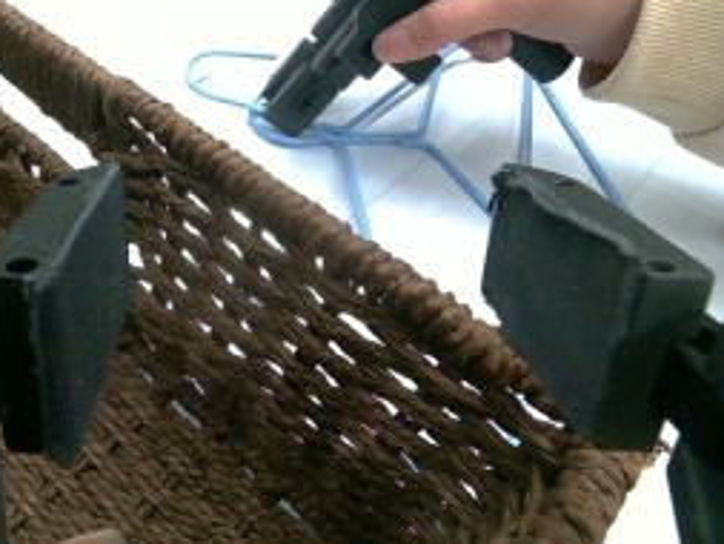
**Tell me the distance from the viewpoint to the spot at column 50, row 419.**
76 millimetres

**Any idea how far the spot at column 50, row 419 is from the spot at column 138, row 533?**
133 millimetres

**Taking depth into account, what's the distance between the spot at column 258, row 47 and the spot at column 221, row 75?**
42 millimetres

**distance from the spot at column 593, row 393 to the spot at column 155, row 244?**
132 millimetres

